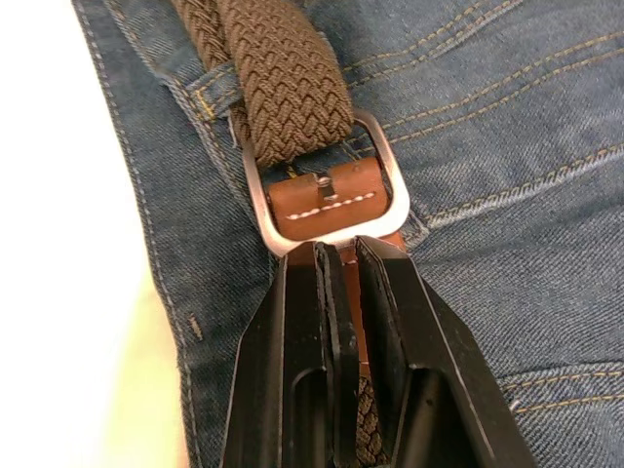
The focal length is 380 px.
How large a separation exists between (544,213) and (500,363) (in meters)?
0.050

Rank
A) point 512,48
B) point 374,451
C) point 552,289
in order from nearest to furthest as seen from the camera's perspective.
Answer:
point 374,451 < point 552,289 < point 512,48

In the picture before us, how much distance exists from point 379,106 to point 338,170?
41 mm

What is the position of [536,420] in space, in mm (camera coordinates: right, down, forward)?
(61, 52, 103)

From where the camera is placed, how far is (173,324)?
0.366 feet

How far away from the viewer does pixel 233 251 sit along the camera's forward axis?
4.68 inches

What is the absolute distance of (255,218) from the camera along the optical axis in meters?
0.120

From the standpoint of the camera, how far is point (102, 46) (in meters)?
0.152

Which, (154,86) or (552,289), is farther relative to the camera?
(154,86)

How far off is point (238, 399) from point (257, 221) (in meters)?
0.060

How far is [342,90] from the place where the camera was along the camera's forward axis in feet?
0.381

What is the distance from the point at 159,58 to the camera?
0.137 meters

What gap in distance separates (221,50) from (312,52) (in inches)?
1.21

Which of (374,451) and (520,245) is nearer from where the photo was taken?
(374,451)

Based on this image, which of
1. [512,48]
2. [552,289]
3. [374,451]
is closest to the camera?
[374,451]

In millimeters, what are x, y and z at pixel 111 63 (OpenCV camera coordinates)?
(-80, -66, 149)

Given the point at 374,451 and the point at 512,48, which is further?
the point at 512,48

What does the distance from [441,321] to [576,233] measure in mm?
83

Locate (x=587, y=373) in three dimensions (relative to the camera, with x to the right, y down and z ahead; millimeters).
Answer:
(78, 41, 108)

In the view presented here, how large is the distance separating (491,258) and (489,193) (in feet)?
0.068

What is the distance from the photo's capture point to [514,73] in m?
0.138

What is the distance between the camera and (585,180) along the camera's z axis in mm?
122

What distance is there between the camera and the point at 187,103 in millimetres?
125
